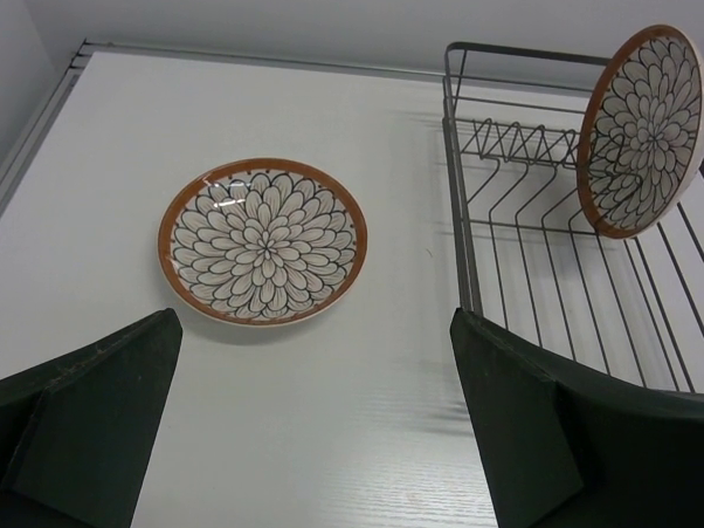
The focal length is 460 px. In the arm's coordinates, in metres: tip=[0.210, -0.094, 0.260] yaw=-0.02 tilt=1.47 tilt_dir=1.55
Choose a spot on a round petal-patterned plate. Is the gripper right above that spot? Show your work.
Round petal-patterned plate: pixel (263, 235)
Going straight down, the gripper lands at: (293, 475)
Offset right in the image ~ -0.042 m
Offset up in the image ~ 0.232 m
Image right, in the arm's axes = (cos(yaw), sin(yaw)) = (cos(-0.02), sin(-0.02)) = (1.000, -0.020)
Image up, in the arm's axes = (-sin(yaw), cos(yaw)) = (0.020, 1.000)
Move = offset right * image right + offset up * image up = -0.042 * (1.000, -0.020) + 0.232 * (0.020, 1.000) = (-0.037, 0.233) m
New position = tip + move = (0.210, -0.094) + (-0.037, 0.233) = (0.173, 0.139) m
Length of the move = sqrt((-0.037)**2 + 0.233**2) = 0.236 m
Lined up (within 0.02 m)? 0.236 >= 0.02, so no
